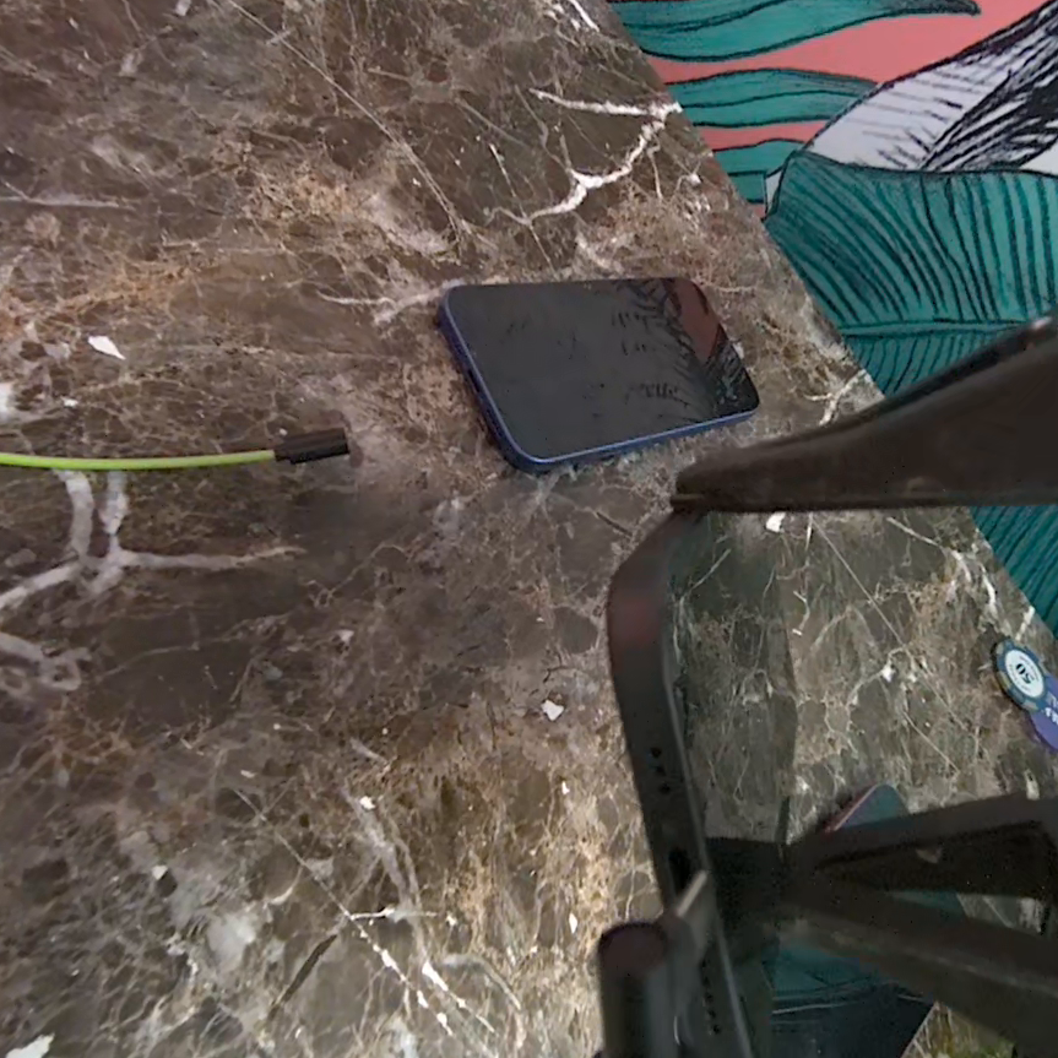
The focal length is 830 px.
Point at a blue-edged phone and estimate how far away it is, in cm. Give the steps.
Position in the image: (602, 364)
Endpoints: (580, 282), (620, 451)
Apparent size = sqrt((620 - 580)^2 + (451 - 282)^2) = 174 px
Physical size ≈ 7.4 cm
Depth = focal length * physical size / apparent size = 830 * 7.4 / 174 = 35.3 cm
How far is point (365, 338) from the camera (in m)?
0.279
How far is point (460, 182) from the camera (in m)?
0.335
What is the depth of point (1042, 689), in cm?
45.8
